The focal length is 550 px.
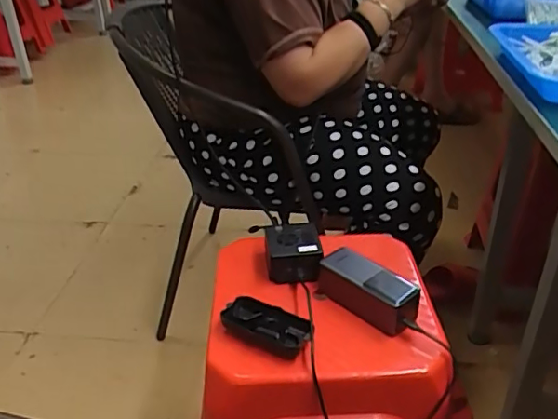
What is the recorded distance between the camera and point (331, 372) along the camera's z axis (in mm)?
630

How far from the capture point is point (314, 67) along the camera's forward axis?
3.267 ft

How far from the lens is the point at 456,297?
141.3cm

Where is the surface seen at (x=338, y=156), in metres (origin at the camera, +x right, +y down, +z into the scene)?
(0.116, -0.101, 1.058)

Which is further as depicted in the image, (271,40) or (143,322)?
(143,322)

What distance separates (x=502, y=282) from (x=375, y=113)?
0.50 meters

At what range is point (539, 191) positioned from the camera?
1.13 meters

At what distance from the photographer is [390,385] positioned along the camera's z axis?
25.05 inches

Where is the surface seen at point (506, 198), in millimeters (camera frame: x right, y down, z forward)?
(472, -22, 1132)

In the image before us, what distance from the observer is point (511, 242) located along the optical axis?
1.20 m

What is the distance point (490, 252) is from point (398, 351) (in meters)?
0.66

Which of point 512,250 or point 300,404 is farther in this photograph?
point 512,250

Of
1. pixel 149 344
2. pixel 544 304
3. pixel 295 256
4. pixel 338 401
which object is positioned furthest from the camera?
pixel 149 344

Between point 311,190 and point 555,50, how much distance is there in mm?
509

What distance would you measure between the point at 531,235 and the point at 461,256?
60.2 centimetres

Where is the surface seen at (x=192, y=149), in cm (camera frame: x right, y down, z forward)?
(-19.0, -13.2, 122.1)

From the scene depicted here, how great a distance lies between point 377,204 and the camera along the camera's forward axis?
1.04 metres

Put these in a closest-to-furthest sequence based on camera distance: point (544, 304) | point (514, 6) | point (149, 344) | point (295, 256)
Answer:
point (295, 256) → point (544, 304) → point (514, 6) → point (149, 344)

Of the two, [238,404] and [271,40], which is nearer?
[238,404]

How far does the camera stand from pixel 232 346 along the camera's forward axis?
2.183 feet

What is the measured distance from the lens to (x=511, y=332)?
1.31m

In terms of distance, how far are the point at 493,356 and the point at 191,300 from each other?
861 mm

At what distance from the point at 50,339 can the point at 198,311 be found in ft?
1.37
